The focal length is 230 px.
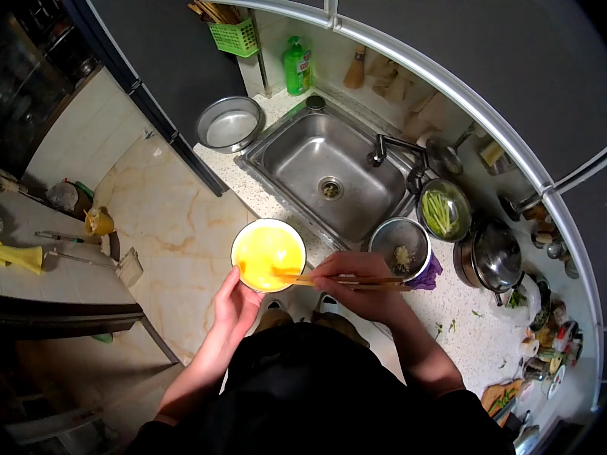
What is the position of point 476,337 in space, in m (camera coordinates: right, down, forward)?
(0.679, 0.432, 0.649)

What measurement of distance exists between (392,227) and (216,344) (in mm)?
637

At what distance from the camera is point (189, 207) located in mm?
1562

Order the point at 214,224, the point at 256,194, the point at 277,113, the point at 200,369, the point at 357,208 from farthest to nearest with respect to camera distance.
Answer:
the point at 214,224 → the point at 357,208 → the point at 277,113 → the point at 256,194 → the point at 200,369

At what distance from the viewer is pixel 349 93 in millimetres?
810

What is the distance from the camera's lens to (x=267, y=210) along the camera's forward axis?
77.4cm

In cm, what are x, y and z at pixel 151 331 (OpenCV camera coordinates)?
(-111.4, 78.3, 133.9)

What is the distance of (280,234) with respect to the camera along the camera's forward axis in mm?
377

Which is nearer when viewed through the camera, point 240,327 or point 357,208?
point 240,327

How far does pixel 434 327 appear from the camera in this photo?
2.202ft

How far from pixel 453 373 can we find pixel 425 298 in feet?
1.47

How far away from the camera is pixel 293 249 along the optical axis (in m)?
0.37

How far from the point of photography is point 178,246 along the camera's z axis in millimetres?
1484

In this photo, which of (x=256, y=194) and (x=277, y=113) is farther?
(x=277, y=113)

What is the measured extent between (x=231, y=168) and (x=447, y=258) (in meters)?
0.86

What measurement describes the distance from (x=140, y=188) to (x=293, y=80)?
162.4cm

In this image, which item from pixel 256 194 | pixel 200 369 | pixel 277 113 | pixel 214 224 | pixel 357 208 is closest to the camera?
pixel 200 369

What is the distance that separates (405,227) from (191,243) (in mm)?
1367

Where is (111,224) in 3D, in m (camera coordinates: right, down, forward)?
(-1.593, -0.006, 1.468)

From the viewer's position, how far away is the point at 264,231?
1.250 ft

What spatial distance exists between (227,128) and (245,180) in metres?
0.24

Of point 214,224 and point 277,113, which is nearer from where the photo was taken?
point 277,113

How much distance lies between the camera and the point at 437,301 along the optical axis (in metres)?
0.69
